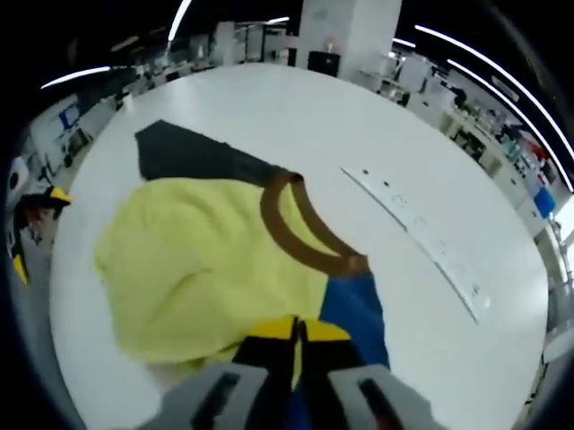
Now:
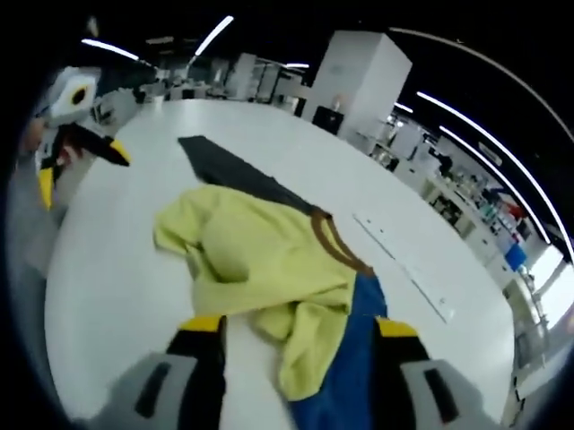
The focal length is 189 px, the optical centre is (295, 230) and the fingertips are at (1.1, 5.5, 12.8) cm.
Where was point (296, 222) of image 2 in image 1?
[239, 204]
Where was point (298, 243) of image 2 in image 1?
[235, 240]
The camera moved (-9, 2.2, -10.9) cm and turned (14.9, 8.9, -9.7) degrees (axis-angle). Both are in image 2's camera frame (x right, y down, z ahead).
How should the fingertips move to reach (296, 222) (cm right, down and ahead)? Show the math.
In image 1: (239, 204)
Lens distortion: small
Without the rotation = (239, 204) rotated by (-14.9, -8.9, 9.7) degrees = (207, 241)
Parallax in x = 207 - 296 = -89 px
Pixels from centre = 207 - 295 = -88 px
Depth = (focal length * move right - pixels from centre * move ahead) / parallax = (189 * (-9) - (-88) * (-10.9)) / (-89) = (-1701 - 959.2) / (-89) = -2660.2 / (-89) = 29.9 cm
Right of the camera = (x - centre x) * depth / focal length = (296 - 295) * 29.9 / 189 = 0.2 cm
Down from the camera = (y - centre y) * depth / focal length = (222 - 230) * 29.9 / 189 = -1.3 cm
Offset = (right, down, depth) - fingertips = (0.2, -1.3, 29.9) - (1.1, 5.5, 12.8) = (-0.9, -6.8, 17.1) cm
Is that point where the fingertips would close? no
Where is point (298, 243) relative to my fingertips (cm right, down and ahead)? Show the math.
In image 1: (235, 240)
Lens distortion: small
Without the rotation = (235, 240) rotated by (-14.9, -8.9, 9.7) degrees = (192, 279)
Parallax in x = 192 - 298 = -106 px
Pixels from centre = 192 - 295 = -103 px
Depth = (focal length * move right - pixels from centre * move ahead) / parallax = (189 * (-9) - (-103) * (-10.9)) / (-106) = (-1701 - 1122.7) / (-106) = -2823.7 / (-106) = 26.6 cm
Right of the camera = (x - centre x) * depth / focal length = (298 - 295) * 26.6 / 189 = 0.4 cm
Down from the camera = (y - centre y) * depth / focal length = (243 - 230) * 26.6 / 189 = 1.8 cm
Offset = (right, down, depth) - fingertips = (0.4, 1.8, 26.6) - (1.1, 5.5, 12.8) = (-0.7, -3.7, 13.8) cm
Is that point where the fingertips would close? no
